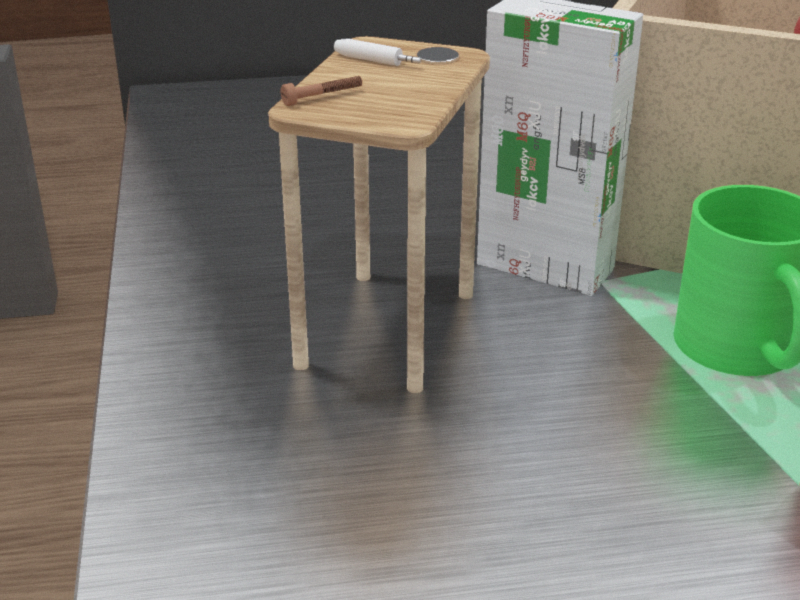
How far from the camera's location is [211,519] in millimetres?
568

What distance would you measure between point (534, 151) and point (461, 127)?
0.274 metres

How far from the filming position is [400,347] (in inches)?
27.47

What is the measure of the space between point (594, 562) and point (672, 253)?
28.8 cm

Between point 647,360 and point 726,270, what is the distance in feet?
0.255

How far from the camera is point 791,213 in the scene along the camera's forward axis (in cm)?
67.9

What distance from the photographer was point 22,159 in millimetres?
2228

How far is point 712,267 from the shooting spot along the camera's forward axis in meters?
0.647

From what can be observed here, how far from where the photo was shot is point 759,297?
642 mm

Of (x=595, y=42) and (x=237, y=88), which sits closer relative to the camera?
(x=595, y=42)

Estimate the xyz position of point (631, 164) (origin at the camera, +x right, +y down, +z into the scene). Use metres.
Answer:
(0.152, -0.089, 0.746)

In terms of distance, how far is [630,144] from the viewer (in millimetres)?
739

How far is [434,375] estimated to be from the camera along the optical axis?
673 millimetres

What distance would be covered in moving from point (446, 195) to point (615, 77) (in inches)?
9.07

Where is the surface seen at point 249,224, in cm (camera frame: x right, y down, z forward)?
(-11.1, -5.5, 83.3)

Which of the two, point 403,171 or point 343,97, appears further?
point 403,171
